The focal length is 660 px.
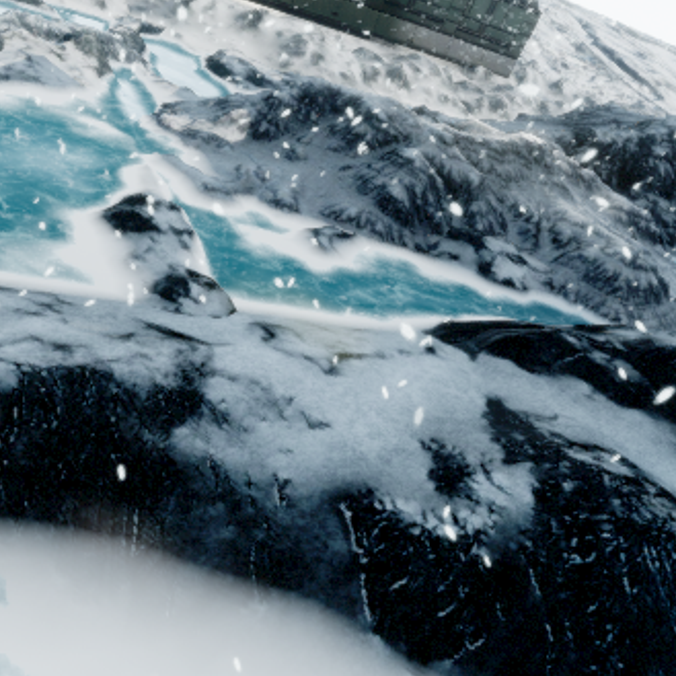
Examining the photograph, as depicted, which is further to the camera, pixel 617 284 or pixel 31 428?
pixel 617 284

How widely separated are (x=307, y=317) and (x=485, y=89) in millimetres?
24172

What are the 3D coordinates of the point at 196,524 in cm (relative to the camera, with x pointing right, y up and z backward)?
(-98, -130, -432)

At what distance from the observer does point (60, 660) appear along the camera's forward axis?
11.1ft

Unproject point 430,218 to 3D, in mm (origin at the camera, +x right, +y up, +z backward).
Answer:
(1461, 1914, -11809)

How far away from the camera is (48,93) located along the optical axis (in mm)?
11524

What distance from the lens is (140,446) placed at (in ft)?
15.0

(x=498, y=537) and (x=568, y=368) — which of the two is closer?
(x=498, y=537)

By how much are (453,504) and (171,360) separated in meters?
2.56

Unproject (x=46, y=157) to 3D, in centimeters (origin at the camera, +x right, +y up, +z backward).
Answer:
(-444, 270, -983)

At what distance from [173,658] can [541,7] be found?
188ft

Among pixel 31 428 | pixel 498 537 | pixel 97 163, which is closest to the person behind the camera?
pixel 31 428

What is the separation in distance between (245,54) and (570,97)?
781 inches

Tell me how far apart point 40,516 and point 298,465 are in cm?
198

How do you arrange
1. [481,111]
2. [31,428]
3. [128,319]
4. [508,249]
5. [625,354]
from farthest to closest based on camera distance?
1. [481,111]
2. [508,249]
3. [625,354]
4. [128,319]
5. [31,428]

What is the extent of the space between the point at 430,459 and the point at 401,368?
5.39 ft

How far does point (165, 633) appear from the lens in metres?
3.74

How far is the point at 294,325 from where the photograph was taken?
24.0 feet

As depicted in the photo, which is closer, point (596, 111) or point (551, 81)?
point (596, 111)

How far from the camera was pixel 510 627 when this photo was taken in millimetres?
4548

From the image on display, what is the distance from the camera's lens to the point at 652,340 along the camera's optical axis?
361 inches

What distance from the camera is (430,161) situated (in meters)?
12.6

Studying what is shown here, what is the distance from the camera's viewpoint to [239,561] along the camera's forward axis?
4255 millimetres
